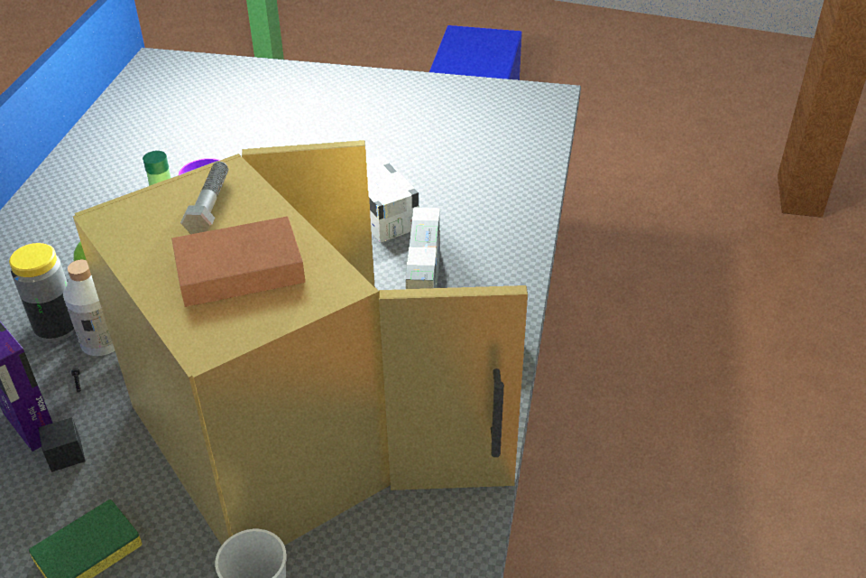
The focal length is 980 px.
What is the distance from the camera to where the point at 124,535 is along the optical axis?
45.24 inches

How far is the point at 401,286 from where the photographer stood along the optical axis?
1512 millimetres

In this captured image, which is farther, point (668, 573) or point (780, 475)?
point (780, 475)

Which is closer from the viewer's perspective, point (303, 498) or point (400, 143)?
point (303, 498)

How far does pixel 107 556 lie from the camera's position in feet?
3.716

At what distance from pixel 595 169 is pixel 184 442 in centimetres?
203.2

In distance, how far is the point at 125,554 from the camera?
115.3 centimetres

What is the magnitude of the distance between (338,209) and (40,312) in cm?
46.0

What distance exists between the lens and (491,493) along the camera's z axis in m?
1.218

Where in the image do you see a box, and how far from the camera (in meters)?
(390, 200), 1.556 meters

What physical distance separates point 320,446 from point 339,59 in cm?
253.4

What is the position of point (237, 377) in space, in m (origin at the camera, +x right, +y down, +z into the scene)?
(-0.191, 0.086, 0.963)

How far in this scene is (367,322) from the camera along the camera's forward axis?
1034 millimetres

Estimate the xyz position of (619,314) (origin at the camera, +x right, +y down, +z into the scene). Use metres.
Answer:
(0.461, 0.064, 2.434)

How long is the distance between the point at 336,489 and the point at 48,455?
37.3 centimetres

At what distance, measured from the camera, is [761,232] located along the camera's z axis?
2.674 metres

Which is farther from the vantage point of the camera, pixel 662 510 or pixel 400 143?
pixel 662 510

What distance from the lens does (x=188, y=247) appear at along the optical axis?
1.030 metres
